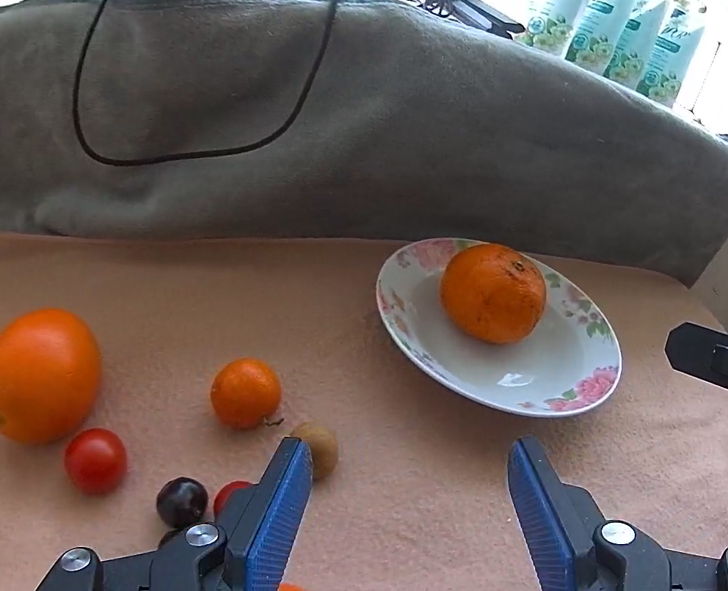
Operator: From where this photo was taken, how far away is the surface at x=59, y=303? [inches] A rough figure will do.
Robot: The depth is 10 inches.
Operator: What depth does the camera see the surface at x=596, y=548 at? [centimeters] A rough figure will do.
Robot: It's roughly 6 centimeters from the lens.
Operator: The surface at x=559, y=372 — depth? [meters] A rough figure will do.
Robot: 0.28 meters.
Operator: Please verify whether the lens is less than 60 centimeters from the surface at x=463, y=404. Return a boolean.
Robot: True
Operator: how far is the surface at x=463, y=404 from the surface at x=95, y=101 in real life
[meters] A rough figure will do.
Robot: Around 0.31 meters, point to point.
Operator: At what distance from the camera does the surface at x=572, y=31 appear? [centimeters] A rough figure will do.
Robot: The depth is 42 centimeters.
